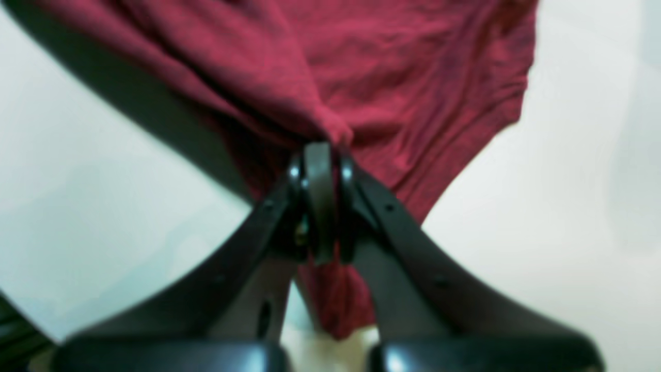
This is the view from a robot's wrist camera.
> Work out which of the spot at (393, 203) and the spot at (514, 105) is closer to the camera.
The spot at (393, 203)
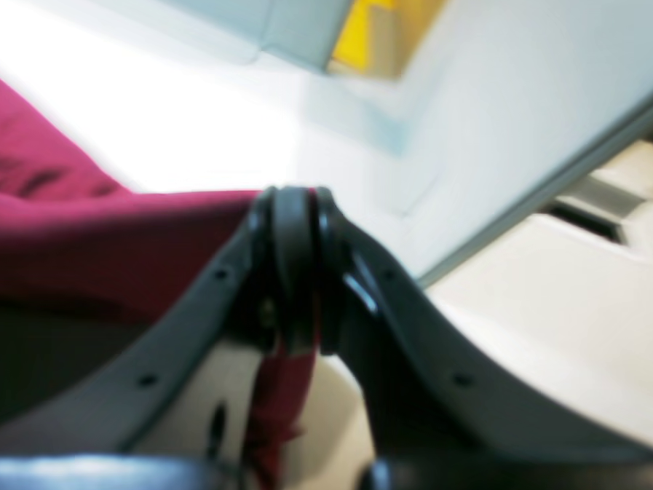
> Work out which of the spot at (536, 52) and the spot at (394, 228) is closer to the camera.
The spot at (536, 52)
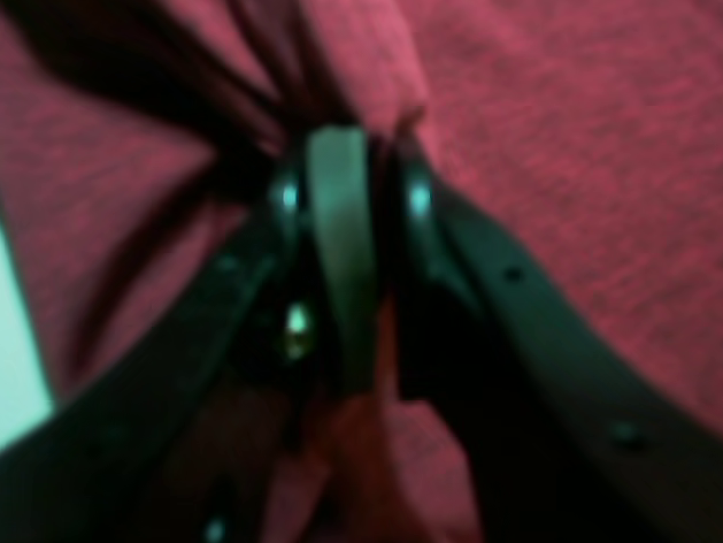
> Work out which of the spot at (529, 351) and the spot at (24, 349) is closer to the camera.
The spot at (529, 351)
